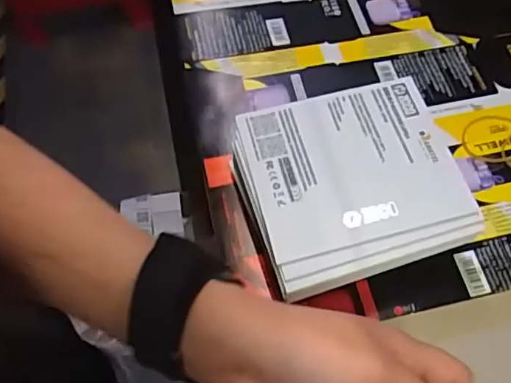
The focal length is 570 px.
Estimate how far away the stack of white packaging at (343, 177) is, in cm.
34.5
